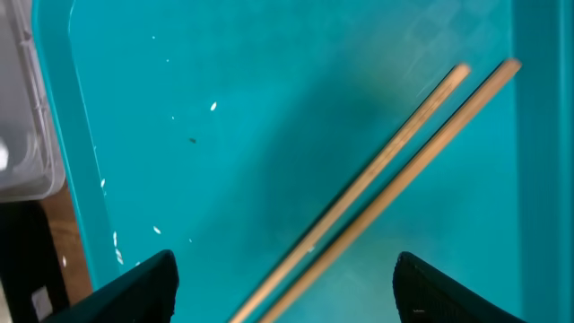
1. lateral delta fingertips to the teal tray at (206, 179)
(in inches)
2.1 in left
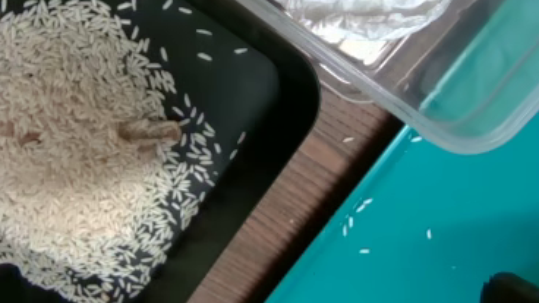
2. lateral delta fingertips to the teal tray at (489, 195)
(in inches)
5.3 in right
